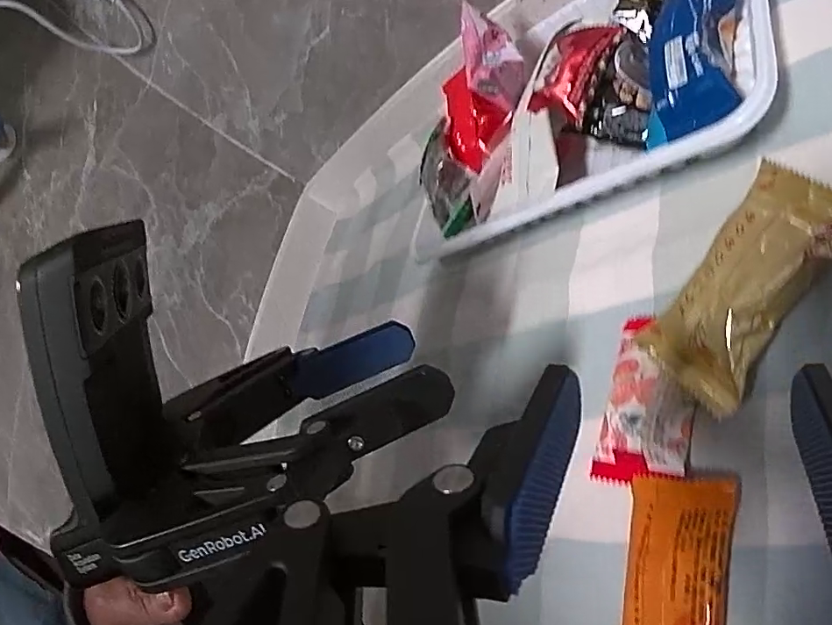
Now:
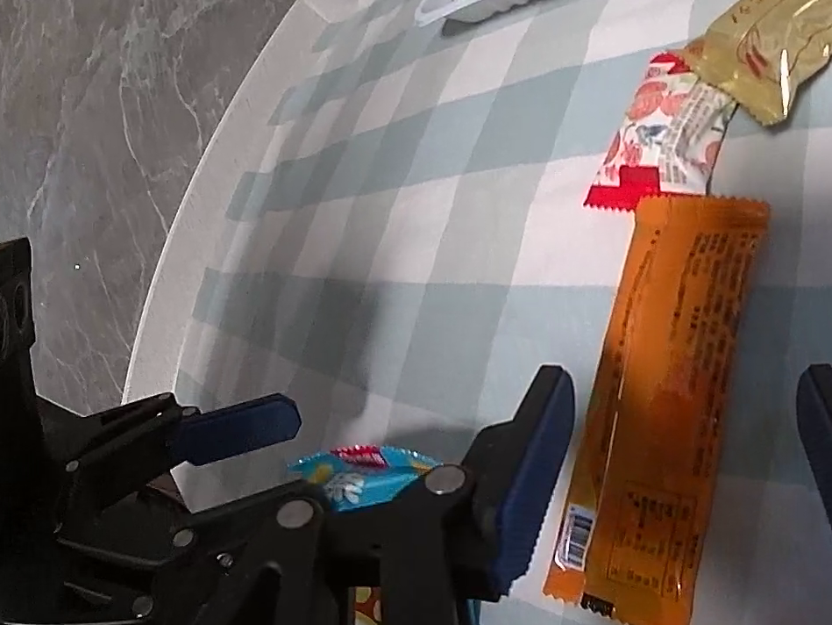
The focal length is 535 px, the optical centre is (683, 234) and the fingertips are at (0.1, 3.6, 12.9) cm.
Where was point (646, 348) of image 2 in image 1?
[655, 604]
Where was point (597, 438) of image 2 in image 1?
out of view
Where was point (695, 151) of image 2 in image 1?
[671, 432]
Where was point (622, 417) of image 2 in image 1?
out of view
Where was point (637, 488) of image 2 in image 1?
out of view
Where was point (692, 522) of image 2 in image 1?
out of view
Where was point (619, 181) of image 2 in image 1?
[614, 458]
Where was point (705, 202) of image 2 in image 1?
[684, 484]
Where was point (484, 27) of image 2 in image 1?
[476, 259]
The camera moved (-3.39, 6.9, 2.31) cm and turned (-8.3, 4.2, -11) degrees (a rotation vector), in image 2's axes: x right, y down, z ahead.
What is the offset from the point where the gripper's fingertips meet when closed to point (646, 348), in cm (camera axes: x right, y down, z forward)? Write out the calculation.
Match in image 1: (655, 604)
Lens distortion: too large to triangulate
Depth ≈ 14.6 cm
Right of the camera = (x - centre x) · depth / focal length = (646 - 683) · 14.6 / 535 = -1.0 cm
Down from the camera = (y - centre y) · depth / focal length = (348 - 234) · 14.6 / 535 = 3.1 cm
From the fingertips = (right, down, depth) - fingertips = (-1.0, 3.1, 14.6) - (0.1, 3.6, 12.9) = (-1.1, -0.5, 1.7) cm
Between the fingers? no
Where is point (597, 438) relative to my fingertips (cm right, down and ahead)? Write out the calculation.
Match in image 1: out of view, so can't triangulate
Depth ≈ 14.4 cm
Right of the camera ≈ -2.5 cm
Down from the camera ≈ 5.8 cm
From the fingertips = (right, down, depth) - fingertips = (-2.5, 5.8, 14.4) - (0.1, 3.6, 12.9) = (-2.6, 2.2, 1.5) cm
Between the fingers? no
